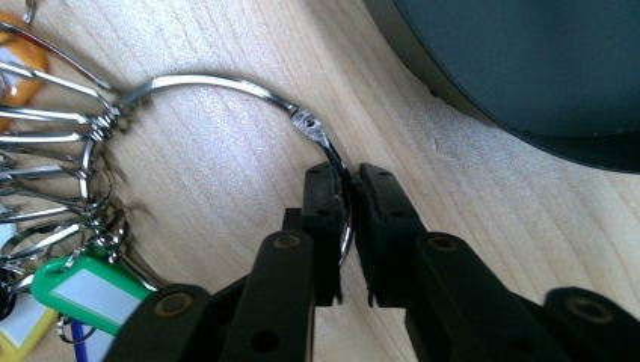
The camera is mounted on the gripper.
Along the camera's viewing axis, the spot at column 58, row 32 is 93 mm out.
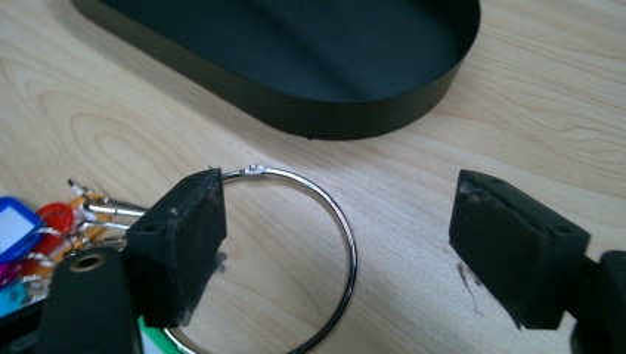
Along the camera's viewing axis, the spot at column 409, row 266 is 139 mm out.
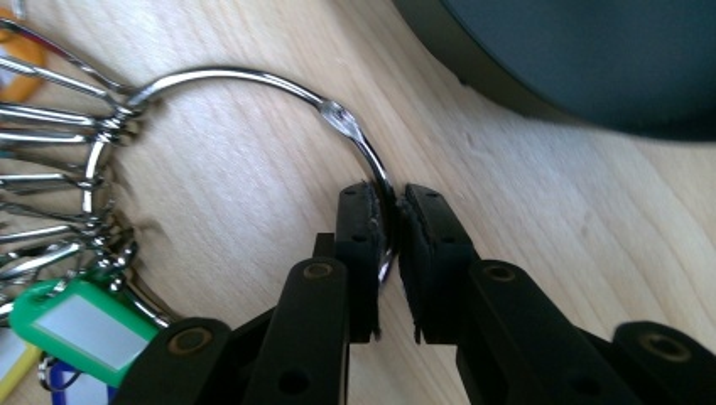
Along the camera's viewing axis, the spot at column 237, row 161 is 106 mm out.
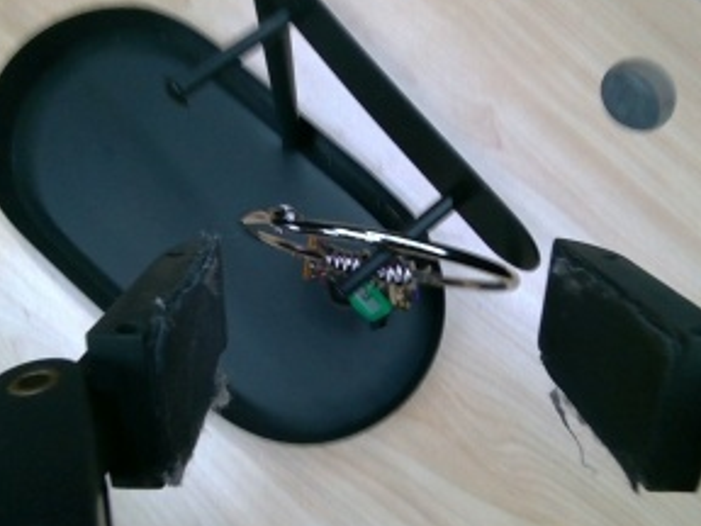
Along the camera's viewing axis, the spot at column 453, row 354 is 322 mm out.
